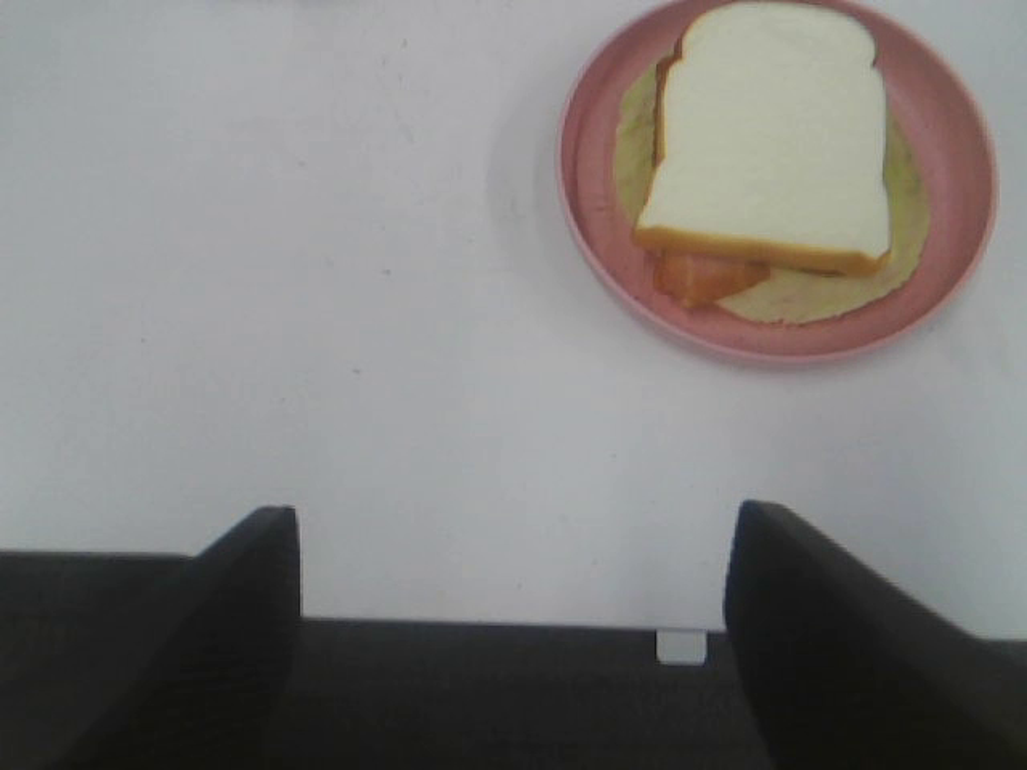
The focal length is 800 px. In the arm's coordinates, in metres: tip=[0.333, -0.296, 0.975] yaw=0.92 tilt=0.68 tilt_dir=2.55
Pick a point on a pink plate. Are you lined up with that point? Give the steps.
Pink plate: pixel (933, 105)
Where the gripper would land, going straight down: (524, 597)
Offset right in the picture ≈ 0.205 m
Offset up in the picture ≈ 0.236 m
Picture right, in the arm's axes = (cos(yaw), sin(yaw)) = (cos(0.92), sin(0.92)) = (0.606, 0.796)
Picture up, in the arm's axes = (-sin(yaw), cos(yaw)) = (-0.796, 0.606)
Move = offset right · picture right + offset up · picture up = 0.205 · (0.606, 0.796) + 0.236 · (-0.796, 0.606) = (-0.064, 0.306) m
Goal = tip + move = (0.333, -0.296) + (-0.064, 0.306) = (0.269, 0.010) m
Distance to move = √((-0.064)² + 0.306²) = 0.313 m
Lined up (within 0.02 m)? 0.313 ≥ 0.02, so no
